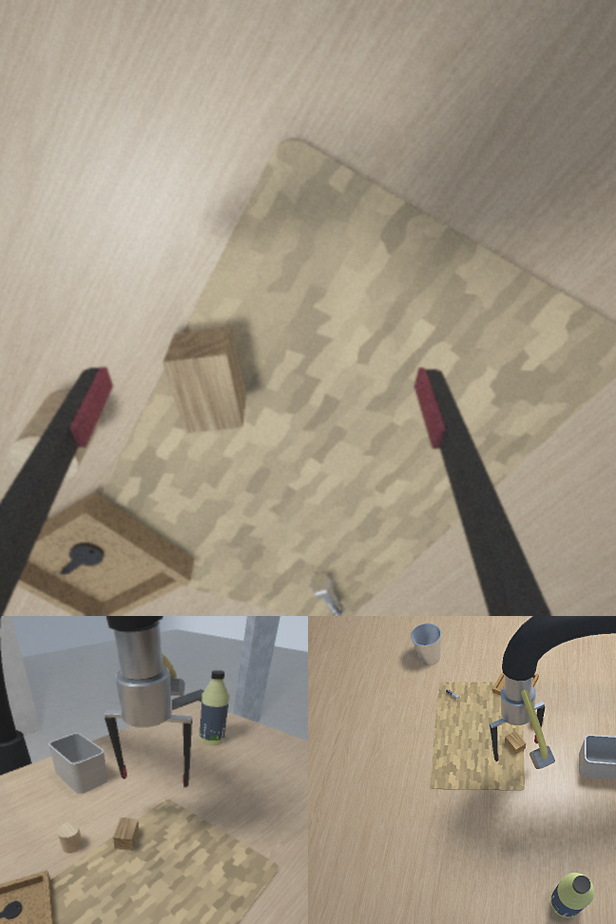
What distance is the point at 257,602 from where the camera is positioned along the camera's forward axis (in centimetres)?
36.2

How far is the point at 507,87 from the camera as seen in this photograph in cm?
18.8

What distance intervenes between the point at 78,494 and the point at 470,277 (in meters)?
0.284

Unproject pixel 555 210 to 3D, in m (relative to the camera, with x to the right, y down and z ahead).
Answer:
(0.119, -0.046, 0.216)

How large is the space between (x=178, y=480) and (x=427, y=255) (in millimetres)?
211

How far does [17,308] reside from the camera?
0.739 ft

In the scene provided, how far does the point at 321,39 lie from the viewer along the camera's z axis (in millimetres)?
176

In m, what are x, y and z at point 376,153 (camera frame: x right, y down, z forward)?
(0.030, -0.069, 0.198)

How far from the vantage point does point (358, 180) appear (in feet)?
0.658

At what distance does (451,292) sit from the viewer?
0.231 metres

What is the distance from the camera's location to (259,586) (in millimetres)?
351

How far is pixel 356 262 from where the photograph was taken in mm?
220

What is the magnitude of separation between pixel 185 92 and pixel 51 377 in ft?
0.565

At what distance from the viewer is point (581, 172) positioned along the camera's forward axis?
0.207 meters

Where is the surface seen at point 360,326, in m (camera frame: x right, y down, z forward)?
(0.028, 0.010, 0.238)
